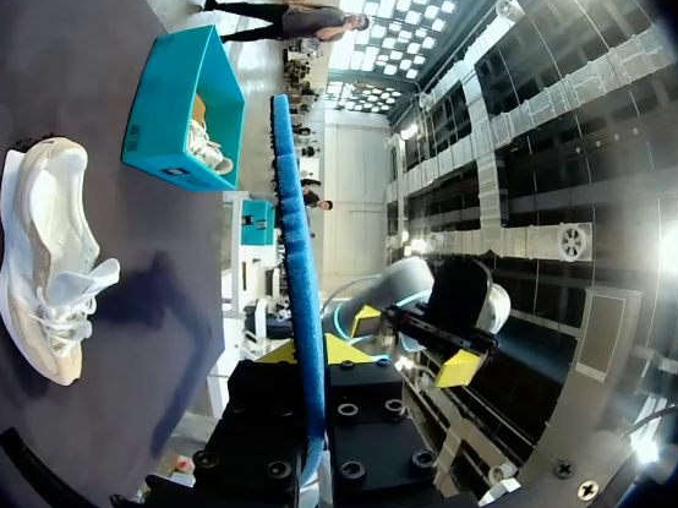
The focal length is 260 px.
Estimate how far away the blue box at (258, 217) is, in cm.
162.9
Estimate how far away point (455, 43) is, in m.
5.666
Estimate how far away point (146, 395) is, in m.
0.380
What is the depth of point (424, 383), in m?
6.282
